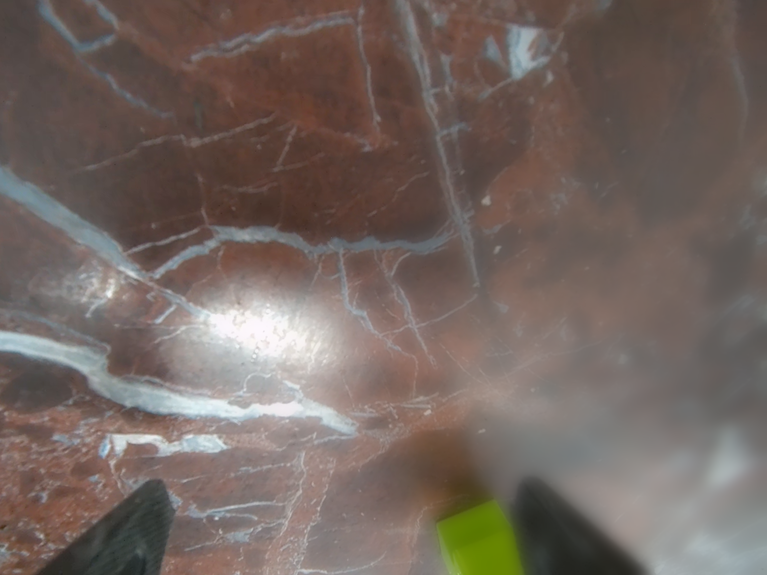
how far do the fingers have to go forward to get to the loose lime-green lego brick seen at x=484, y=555 Approximately 1.2 inches.
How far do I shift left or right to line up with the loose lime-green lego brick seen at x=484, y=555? Right: 2.5 inches.
